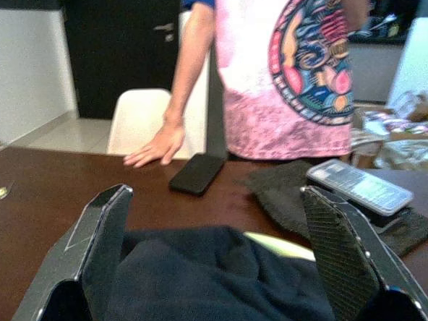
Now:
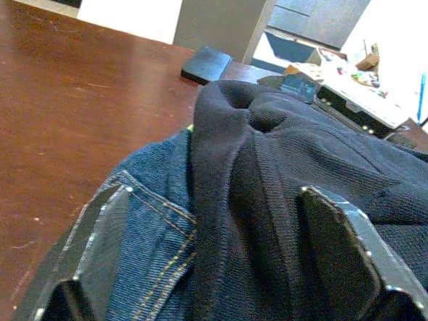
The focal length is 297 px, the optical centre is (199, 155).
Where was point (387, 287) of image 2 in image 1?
on the gripper
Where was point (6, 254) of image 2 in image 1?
out of view
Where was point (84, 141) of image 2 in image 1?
hidden
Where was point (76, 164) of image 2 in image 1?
hidden
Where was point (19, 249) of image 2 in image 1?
out of view
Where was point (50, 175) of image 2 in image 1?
hidden
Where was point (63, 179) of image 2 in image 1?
hidden
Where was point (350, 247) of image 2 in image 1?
on the gripper
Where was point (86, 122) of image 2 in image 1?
hidden
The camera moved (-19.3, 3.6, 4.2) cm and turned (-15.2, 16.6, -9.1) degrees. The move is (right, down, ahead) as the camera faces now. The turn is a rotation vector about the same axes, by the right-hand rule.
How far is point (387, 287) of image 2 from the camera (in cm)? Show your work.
Match in image 1: it moves with the camera, so can't triangulate
Estimated depth ≈ 6.4 cm
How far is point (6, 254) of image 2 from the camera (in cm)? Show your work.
Match in image 1: out of view, so can't triangulate
Estimated depth ≈ 23.1 cm
